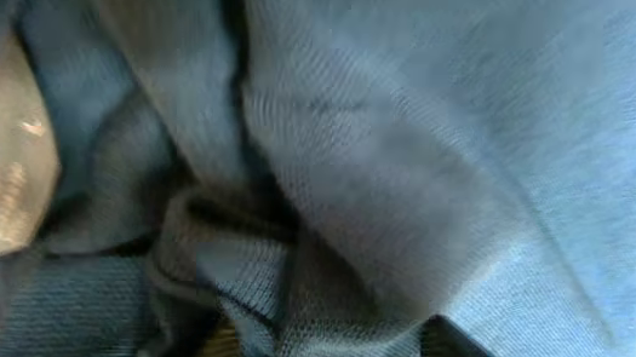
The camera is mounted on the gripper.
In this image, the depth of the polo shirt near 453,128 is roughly 10.2 cm.
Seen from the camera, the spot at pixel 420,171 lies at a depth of 9.9 cm.
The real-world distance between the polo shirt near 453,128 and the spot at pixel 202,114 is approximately 6.3 cm.
